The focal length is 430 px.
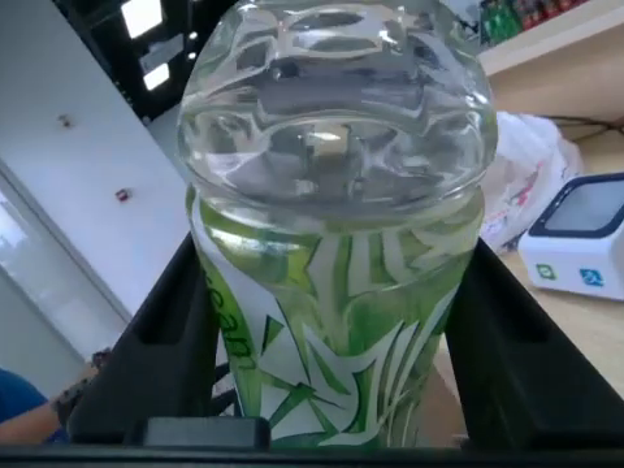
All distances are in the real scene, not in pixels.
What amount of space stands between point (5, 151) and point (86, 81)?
0.826m

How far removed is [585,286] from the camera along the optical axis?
15.19 inches

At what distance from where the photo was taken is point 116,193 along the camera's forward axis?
10.983ft

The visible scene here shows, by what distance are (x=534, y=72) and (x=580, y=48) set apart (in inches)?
4.03

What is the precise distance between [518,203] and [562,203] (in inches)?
7.75

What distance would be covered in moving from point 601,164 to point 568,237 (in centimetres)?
27.2

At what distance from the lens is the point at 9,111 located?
3.178 metres

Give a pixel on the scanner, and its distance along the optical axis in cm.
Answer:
(605, 234), 35.8 cm

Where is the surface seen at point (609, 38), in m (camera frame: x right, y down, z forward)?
(0.431, -0.285, 0.626)

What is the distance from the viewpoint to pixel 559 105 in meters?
0.776

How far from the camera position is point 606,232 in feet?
1.175

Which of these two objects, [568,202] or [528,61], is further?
[528,61]

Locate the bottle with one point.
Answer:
(337, 260)

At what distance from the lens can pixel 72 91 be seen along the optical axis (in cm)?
320.9

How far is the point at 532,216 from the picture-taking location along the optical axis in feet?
1.677

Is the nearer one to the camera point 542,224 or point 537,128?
point 542,224

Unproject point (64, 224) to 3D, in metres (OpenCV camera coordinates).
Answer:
(-1.985, -0.076, 3.301)

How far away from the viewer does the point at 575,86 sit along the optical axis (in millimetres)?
724

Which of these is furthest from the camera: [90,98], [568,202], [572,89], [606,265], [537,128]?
[90,98]
